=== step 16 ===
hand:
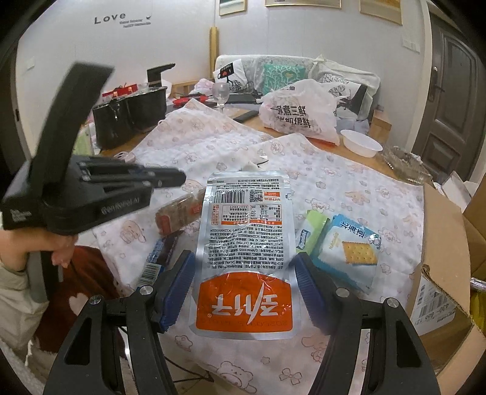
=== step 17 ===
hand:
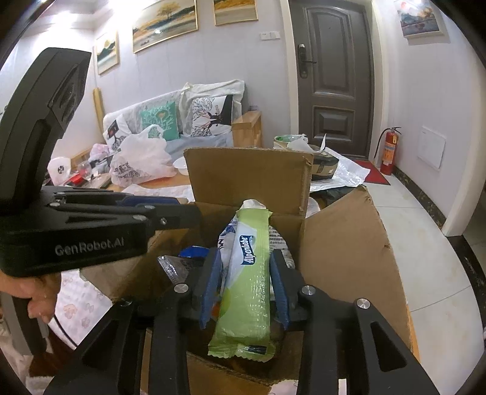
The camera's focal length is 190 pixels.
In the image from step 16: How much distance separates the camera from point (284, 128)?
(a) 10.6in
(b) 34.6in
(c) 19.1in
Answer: c
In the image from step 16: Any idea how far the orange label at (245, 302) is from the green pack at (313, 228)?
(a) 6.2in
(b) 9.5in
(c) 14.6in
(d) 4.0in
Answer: a
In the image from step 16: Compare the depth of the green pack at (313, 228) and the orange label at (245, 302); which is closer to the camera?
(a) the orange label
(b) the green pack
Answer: a
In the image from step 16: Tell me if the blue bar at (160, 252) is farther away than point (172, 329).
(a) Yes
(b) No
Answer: a
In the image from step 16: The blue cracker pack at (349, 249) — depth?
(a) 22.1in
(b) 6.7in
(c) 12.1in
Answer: b
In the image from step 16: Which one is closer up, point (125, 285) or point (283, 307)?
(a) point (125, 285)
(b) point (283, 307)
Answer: b
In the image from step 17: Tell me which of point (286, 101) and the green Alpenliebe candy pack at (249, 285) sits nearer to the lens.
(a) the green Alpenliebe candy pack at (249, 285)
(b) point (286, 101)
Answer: a
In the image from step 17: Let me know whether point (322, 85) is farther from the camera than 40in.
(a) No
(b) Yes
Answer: b
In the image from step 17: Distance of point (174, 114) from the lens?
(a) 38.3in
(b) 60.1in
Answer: b
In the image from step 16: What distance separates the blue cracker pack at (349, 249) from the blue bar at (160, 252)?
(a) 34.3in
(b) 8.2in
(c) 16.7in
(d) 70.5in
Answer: b
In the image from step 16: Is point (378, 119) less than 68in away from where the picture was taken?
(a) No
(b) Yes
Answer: b
